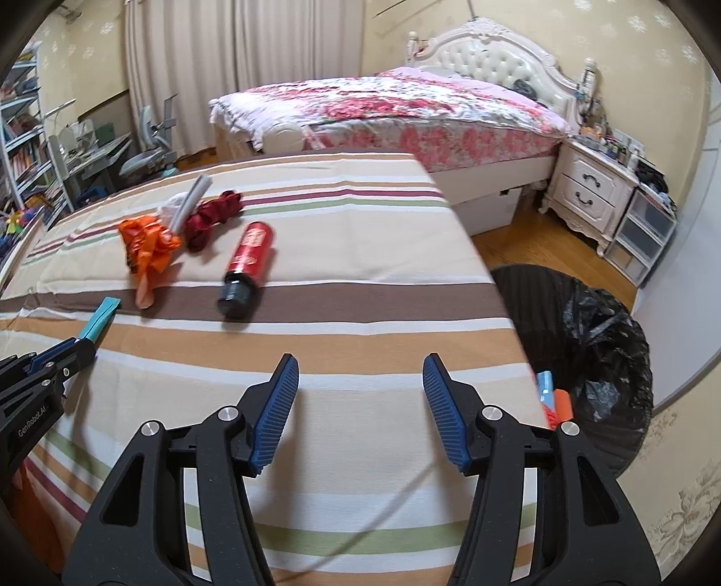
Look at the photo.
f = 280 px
Q1. Determine whether the black-lined bin @ <586, 343> is positioned at a distance of less than 60 centimetres from the camera.
A1. yes

Q2. Which is nearer to the camera, would you say: the spot at pixel <513, 250> or the spot at pixel <192, 315>?
A2. spot at pixel <192, 315>

Q3. is the spot at pixel <531, 163> further away than 270 centimetres from cam
A3. no

Q4. Does the spot at pixel <234, 79> fall at a range of less than 400 centimetres from the camera?
A4. yes

Q5. Compute the depth of the spot at pixel <307, 445> in camera coordinates. Answer in centimetres.
A5. 11

